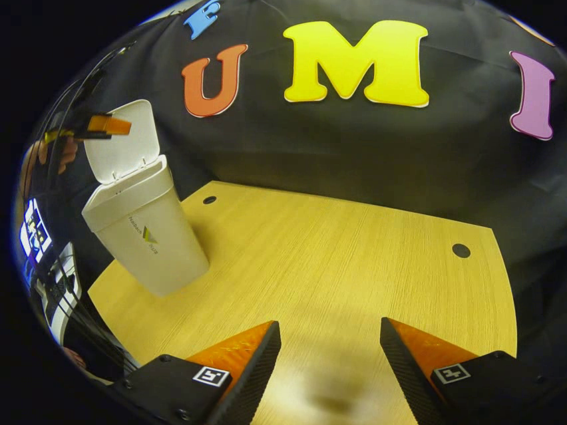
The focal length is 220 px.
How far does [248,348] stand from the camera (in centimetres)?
10.1

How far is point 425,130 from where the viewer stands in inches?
14.99

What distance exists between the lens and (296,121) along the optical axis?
54.0 cm

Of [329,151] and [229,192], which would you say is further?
[229,192]

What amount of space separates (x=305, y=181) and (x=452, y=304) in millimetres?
552

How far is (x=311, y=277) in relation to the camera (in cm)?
42.2

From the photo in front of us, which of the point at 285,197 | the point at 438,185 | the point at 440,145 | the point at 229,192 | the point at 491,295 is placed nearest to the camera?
the point at 491,295

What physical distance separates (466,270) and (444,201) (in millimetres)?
228

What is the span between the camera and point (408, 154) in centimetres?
44.1

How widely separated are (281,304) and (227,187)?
62.9 cm

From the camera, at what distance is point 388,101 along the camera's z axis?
38.6 centimetres

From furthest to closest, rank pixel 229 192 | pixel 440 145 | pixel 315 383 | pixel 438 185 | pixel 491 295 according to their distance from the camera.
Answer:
pixel 229 192
pixel 438 185
pixel 440 145
pixel 491 295
pixel 315 383

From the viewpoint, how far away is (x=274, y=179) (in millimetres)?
713

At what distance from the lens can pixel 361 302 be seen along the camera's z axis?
34.8 cm

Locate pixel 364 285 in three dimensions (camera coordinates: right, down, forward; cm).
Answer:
(15.7, 16.6, 37.9)

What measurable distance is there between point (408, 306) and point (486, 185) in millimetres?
416

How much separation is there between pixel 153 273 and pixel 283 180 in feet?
1.634

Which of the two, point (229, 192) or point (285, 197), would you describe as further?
point (229, 192)

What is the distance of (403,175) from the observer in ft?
1.590

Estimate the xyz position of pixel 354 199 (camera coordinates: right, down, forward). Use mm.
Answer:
(210, -48, 613)

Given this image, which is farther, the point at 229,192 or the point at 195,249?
the point at 229,192

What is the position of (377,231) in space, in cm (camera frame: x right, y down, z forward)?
(24.2, 5.3, 51.0)

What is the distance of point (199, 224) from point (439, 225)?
0.739m
